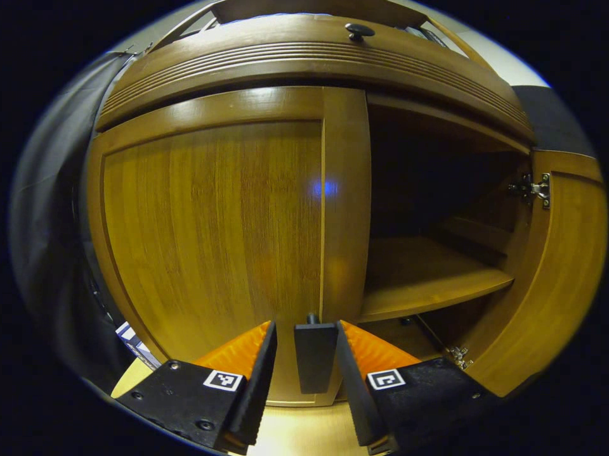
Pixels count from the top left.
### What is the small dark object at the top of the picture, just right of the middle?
It is a dark knob on the front of a drawer.

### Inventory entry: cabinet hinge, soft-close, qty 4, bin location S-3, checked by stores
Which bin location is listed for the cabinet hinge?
S-3

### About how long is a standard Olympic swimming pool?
50 metres

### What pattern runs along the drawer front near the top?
Horizontal parallel grooves

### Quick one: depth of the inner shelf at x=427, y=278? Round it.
0.21 metres

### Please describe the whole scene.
A wide, rounded view shows a brown wooden cabinet with a drawer above two doors. The left door is closed, while the right one stands open and shows a mostly empty inside with a shelf. Two black and orange gripper fingers with square markers reach in from the bottom, and dark fabric hangs on the left.

